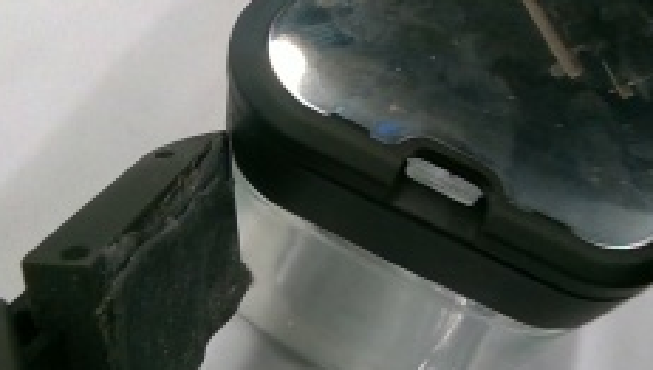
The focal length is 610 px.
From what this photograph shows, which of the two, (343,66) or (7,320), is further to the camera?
(343,66)

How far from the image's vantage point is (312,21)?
0.311 ft

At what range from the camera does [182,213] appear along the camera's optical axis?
0.08m

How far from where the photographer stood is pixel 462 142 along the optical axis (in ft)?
0.28

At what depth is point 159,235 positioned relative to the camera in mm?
77

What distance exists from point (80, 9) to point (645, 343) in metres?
0.20

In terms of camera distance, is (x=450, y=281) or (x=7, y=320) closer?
(x=7, y=320)

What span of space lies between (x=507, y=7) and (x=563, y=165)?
0.106 ft

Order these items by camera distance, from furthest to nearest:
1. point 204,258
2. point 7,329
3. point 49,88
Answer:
point 49,88
point 204,258
point 7,329

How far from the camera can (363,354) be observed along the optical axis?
138 millimetres

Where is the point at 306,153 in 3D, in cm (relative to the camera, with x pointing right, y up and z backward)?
(-0.2, 0.4, -8.5)

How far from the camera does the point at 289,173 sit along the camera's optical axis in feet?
0.29

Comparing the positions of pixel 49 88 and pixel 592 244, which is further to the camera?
pixel 49 88

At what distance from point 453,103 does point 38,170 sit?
0.12 meters

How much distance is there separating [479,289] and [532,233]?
0.01 meters

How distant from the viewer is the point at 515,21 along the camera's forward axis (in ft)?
0.33

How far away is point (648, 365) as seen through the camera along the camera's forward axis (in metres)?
0.16

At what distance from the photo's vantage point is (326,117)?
0.09 m

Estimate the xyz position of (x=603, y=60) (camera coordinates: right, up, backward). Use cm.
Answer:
(4.7, 2.1, -9.8)

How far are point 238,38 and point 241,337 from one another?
0.08m

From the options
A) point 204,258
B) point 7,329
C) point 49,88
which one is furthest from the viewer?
point 49,88

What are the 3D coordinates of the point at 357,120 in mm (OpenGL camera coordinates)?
(5, 9, -86)

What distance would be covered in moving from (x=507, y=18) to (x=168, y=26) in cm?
12.9
